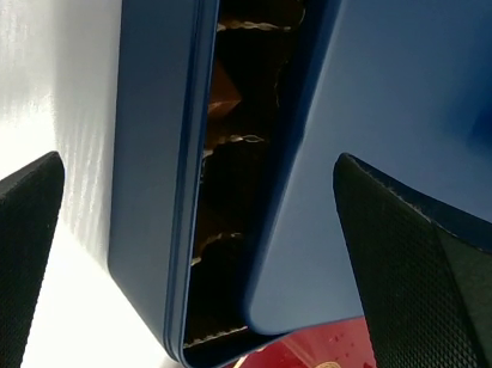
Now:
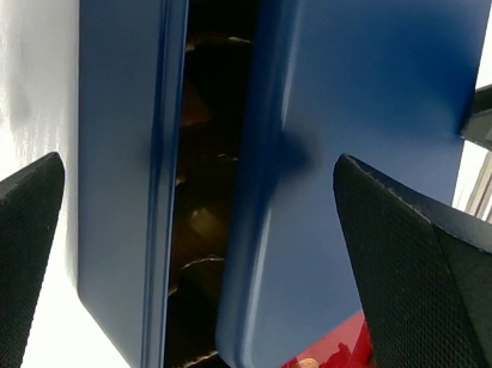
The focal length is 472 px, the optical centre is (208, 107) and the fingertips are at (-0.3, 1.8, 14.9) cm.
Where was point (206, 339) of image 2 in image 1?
[228, 318]
